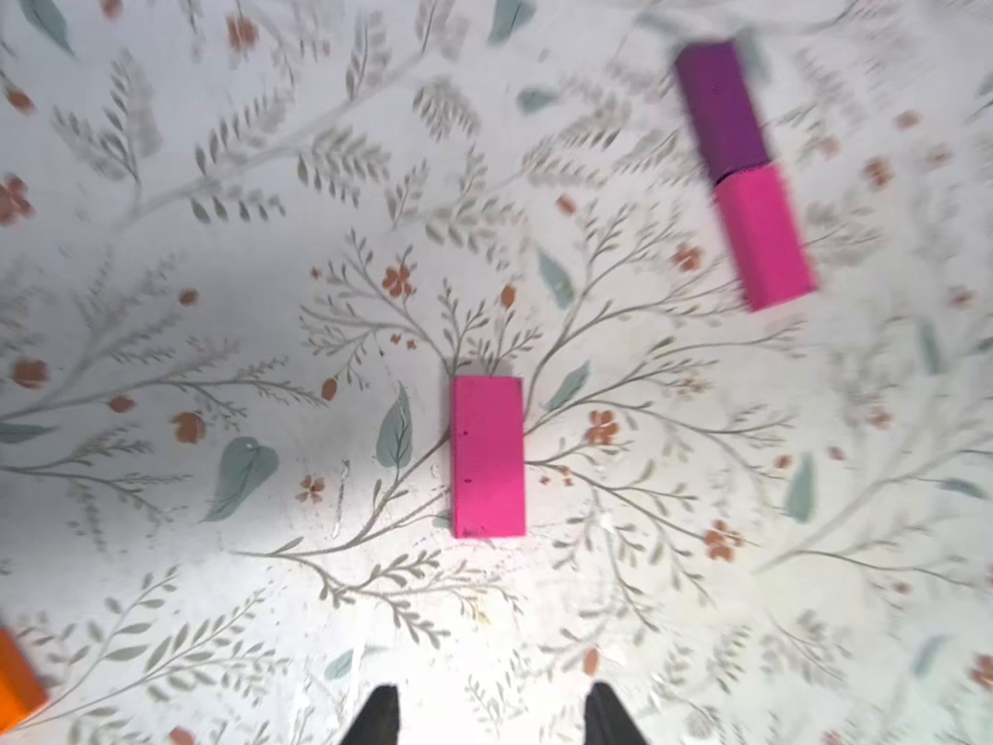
Length of the purple block at (706,65) (longest side), in inches? Roughly is fine.
=> 2
With the gripper opened to 0.7 in, will the pink block at (490,474) fit between the fingers? Return a boolean.
=> False
In the actual world, the purple block at (706,65) is how far from the pink block at (490,474), in inches? Roughly is fine.
=> 8
Okay, the pink block at (490,474) versus the purple block at (706,65): which one's closer to the camera?
=> pink block
